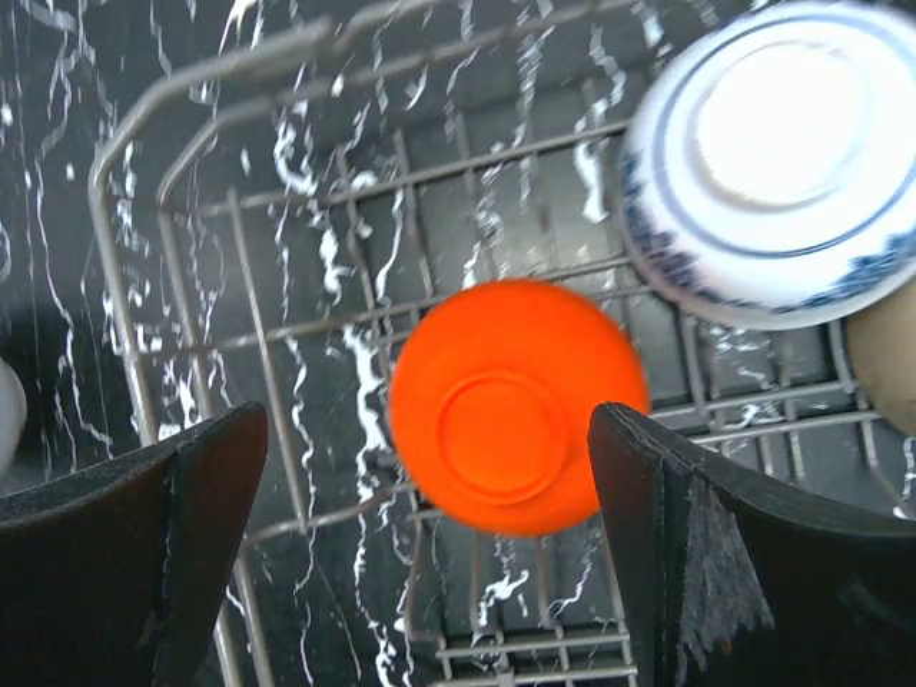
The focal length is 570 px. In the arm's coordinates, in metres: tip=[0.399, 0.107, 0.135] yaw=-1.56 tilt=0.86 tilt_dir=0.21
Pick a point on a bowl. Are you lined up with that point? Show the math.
Bowl: pixel (504, 372)
Spot straight below the gripper: (463, 390)
Gap right in the picture: about 0.014 m
Gap up in the picture: about 0.007 m
Picture right, in the arm's axes = (cos(yaw), sin(yaw)) = (cos(-1.56), sin(-1.56)) = (0.011, -1.000)
Picture up, in the arm's axes = (-sin(yaw), cos(yaw)) = (1.000, 0.011)
Move = gap right * picture right + gap up * picture up = 0.014 * (0.011, -1.000) + 0.007 * (1.000, 0.011) = (0.007, -0.014) m
New position = tip + move = (0.399, 0.107) + (0.007, -0.014) = (0.406, 0.093) m
Length of the move = sqrt(0.007^2 + (-0.014)^2) = 0.016 m
Lined up (within 0.02 m)? 0.016 < 0.02, so yes
